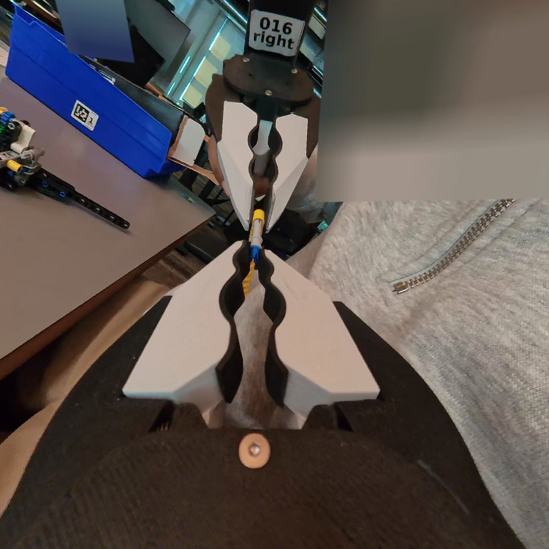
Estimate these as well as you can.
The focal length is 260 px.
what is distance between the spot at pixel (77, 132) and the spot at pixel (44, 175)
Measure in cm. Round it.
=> 27 cm
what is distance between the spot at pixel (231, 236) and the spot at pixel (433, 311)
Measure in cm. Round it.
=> 219 cm
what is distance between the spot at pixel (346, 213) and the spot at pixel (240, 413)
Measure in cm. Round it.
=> 19 cm
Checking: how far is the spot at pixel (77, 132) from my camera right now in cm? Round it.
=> 44 cm
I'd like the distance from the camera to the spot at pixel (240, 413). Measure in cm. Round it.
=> 18 cm
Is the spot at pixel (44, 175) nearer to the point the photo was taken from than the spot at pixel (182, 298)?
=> No
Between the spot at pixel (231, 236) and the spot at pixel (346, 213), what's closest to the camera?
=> The spot at pixel (346, 213)
